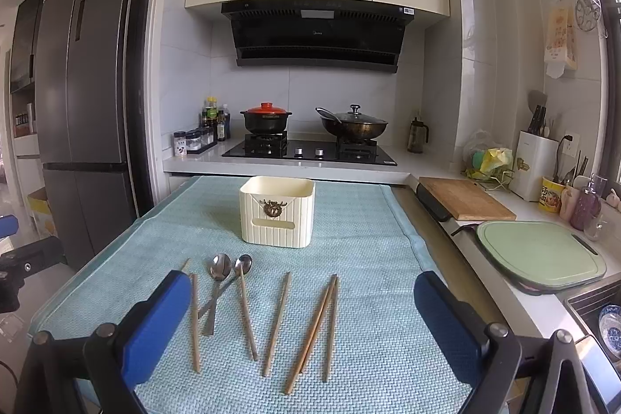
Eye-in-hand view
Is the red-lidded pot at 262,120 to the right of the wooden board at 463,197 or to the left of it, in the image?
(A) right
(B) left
B
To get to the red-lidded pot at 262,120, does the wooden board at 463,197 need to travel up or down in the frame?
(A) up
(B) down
A
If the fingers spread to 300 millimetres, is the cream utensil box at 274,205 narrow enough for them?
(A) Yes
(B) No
A
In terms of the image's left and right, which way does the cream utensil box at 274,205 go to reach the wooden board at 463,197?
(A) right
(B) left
A
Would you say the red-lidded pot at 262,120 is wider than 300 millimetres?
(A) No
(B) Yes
A
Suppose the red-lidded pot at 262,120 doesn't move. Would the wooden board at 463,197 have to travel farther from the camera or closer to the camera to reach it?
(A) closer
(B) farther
B
